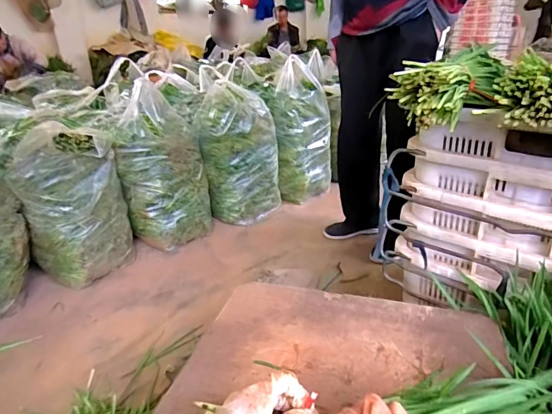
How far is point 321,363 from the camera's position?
1.806ft

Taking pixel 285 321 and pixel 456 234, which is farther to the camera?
pixel 456 234

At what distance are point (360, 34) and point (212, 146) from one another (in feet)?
2.228

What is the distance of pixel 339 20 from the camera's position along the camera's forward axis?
1.314 metres

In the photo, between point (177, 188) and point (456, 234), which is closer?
point (456, 234)

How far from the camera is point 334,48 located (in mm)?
1346

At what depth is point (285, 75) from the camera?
1.705 metres

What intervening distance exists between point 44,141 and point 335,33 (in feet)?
3.116

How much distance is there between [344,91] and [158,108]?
64.9 centimetres

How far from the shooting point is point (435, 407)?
37.2 cm

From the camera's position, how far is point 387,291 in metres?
1.311

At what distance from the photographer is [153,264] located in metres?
1.463

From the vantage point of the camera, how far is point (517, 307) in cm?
61.9

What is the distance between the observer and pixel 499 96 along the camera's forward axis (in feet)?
1.761

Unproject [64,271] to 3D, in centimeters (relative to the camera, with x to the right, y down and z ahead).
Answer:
(-66.9, 20.4, 130.8)

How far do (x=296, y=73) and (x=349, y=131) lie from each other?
0.479 m

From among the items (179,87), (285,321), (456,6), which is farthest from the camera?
(179,87)

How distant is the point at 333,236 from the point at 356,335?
989mm

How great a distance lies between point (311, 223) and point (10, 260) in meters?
1.049

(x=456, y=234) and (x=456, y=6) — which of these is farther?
(x=456, y=6)

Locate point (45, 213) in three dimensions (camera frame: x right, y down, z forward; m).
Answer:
(-0.697, 0.019, 1.250)

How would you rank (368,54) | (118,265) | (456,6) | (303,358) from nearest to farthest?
(303,358)
(456,6)
(368,54)
(118,265)

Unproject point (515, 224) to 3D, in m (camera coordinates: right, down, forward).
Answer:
(0.416, 0.030, 0.674)
